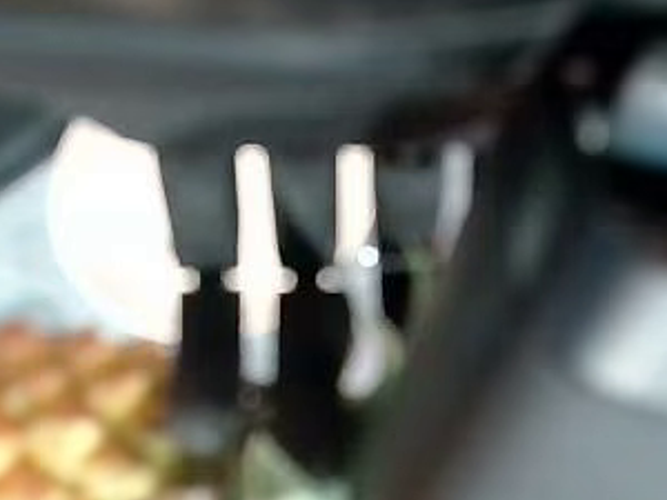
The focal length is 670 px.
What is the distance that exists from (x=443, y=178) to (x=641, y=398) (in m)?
0.093

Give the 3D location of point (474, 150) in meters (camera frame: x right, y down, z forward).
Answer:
(0.017, -0.012, 0.083)

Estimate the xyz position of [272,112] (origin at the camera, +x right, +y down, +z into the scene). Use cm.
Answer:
(-0.6, -1.4, 7.4)

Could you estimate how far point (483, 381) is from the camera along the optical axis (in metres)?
0.061

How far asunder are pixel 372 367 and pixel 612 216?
0.119m

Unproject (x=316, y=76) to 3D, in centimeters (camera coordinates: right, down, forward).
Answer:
(-0.1, -1.5, 6.4)

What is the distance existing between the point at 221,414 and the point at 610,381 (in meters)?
0.096

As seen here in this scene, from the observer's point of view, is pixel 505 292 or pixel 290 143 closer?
pixel 505 292

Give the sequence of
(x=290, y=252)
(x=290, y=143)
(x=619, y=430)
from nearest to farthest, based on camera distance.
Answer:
(x=619, y=430) < (x=290, y=143) < (x=290, y=252)

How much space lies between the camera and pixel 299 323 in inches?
6.41

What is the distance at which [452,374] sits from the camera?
0.213 ft

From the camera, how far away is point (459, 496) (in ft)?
0.220

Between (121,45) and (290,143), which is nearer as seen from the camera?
(121,45)

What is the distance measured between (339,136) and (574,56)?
0.030 meters

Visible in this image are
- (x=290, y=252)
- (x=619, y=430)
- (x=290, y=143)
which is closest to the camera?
(x=619, y=430)

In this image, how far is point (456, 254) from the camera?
6.8cm

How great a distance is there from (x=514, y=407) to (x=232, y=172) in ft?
0.329

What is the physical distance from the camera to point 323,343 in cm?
16.2

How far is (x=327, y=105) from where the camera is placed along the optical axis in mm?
72

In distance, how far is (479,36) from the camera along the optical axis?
5.7 centimetres

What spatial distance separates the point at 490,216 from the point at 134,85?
0.115 ft

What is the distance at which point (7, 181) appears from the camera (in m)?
0.364
